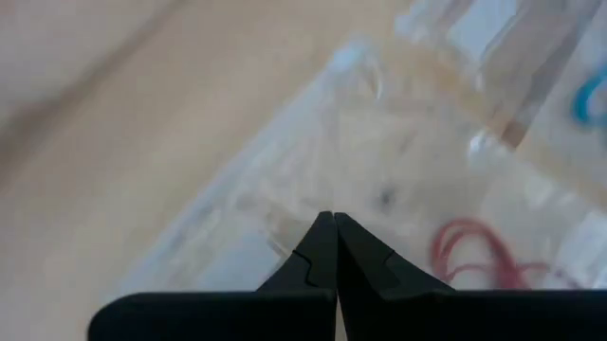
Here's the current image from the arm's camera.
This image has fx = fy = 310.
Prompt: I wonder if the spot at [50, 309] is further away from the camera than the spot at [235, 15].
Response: No

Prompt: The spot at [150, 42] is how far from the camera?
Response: Roughly 137 mm

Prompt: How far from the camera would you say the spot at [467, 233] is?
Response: Roughly 128 mm

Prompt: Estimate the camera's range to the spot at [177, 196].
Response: Roughly 121 mm

